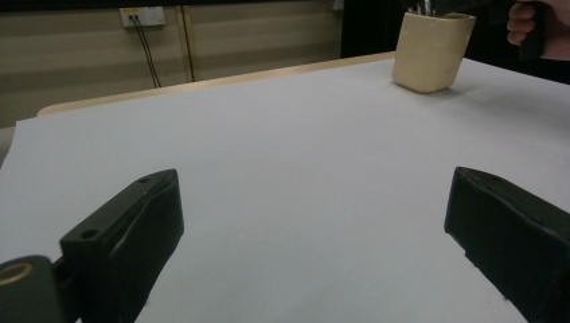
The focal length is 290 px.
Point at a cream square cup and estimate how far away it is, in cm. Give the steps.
Location: (434, 37)
Endpoints: (421, 91), (439, 17)
Apparent size = √((439 - 421)² + (91 - 17)²) = 76 px
True size ≈ 10.5 cm
Depth = focal length × true size / apparent size = 290 × 10.5 / 76 = 40.1 cm
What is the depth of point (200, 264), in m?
0.201
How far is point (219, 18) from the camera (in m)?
1.460
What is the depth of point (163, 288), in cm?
18.6
